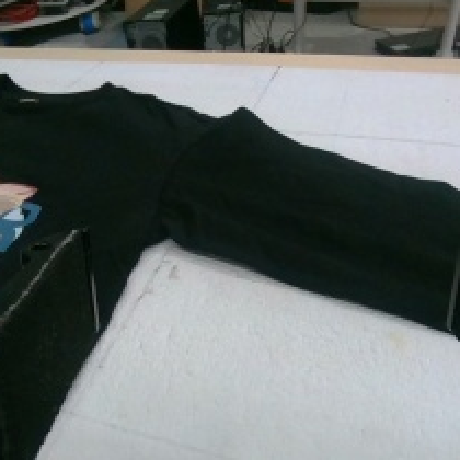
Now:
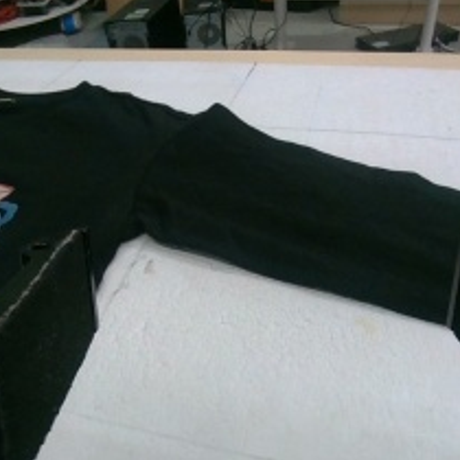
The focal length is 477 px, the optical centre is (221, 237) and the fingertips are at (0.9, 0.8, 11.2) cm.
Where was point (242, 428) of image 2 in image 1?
[269, 442]
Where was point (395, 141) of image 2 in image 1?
[423, 148]
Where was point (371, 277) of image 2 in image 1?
[401, 289]
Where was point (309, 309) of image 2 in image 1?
[338, 321]
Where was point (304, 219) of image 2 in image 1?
[331, 227]
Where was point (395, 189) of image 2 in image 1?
[424, 198]
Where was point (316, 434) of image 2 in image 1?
[346, 452]
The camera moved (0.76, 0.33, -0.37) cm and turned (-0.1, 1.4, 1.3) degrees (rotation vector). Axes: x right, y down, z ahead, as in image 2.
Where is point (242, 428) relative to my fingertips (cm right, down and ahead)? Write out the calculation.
Match in image 1: (269, 442)
Lens distortion: small
With the camera's turn undone = (269, 442) rotated by (0.1, -1.4, -1.3) degrees = (262, 440)
Disparity in x = 262 - 242 = 20 px
Pixels from centre = 262 - 221 = 41 px
Depth = (focal length * move right - pixels from centre * move ahead) / disparity = (477 * 0.76 - 41 * (-0.37)) / 20 = (362.52 - (-15.17)) / 20 = 377.69 / 20 = 18.9 cm
Right of the camera = (x - centre x) * depth / focal length = (242 - 221) * 18.9 / 477 = 0.8 cm
Down from the camera = (y - centre y) * depth / focal length = (428 - 237) * 18.9 / 477 = 7.6 cm
Offset = (right, down, depth) - fingertips = (0.8, 7.6, 18.9) - (0.9, 0.8, 11.2) = (-0.1, 6.8, 7.7) cm
Would the fingertips close on that exact spot? no
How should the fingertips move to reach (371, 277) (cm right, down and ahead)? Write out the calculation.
Match in image 1: (401, 289)
Lens distortion: small
With the camera's turn undone = (401, 289) rotated by (0.1, -1.4, -1.3) degrees = (389, 284)
Disparity in x = 389 - 371 = 18 px
Pixels from centre = 389 - 221 = 168 px
Depth = (focal length * move right - pixels from centre * move ahead) / disparity = (477 * 0.76 - 168 * (-0.37)) / 18 = (362.52 - (-62.16)) / 18 = 424.68 / 18 = 23.6 cm
Right of the camera = (x - centre x) * depth / focal length = (371 - 221) * 23.6 / 477 = 7.4 cm
Down from the camera = (y - centre y) * depth / focal length = (277 - 237) * 23.6 / 477 = 2.0 cm
Offset = (right, down, depth) - fingertips = (7.4, 2.0, 23.6) - (0.9, 0.8, 11.2) = (6.5, 1.2, 12.4) cm
Would the fingertips close on that exact spot? no
